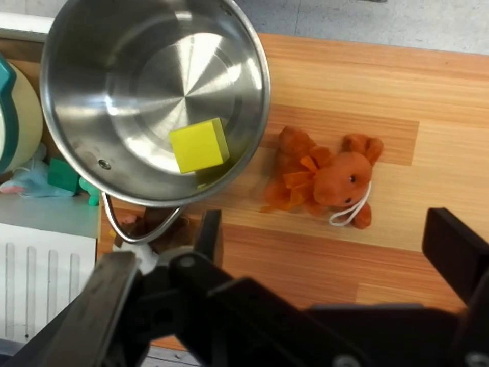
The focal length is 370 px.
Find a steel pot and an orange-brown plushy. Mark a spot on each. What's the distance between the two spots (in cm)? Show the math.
Steel pot: at (143, 77), depth ≈ 27.1 cm
Orange-brown plushy: at (336, 178), depth ≈ 24.7 cm
Difference across the image ≈ 15.4 cm
Depth difference = 27.1 - 24.7 = 2.4 cm
Distance = √(difference across the image² + depth difference²) = √(15.4² + 2.4²) = 15.6 cm
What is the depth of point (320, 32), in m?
0.800
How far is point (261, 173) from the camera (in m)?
0.281
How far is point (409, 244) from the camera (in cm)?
27.9
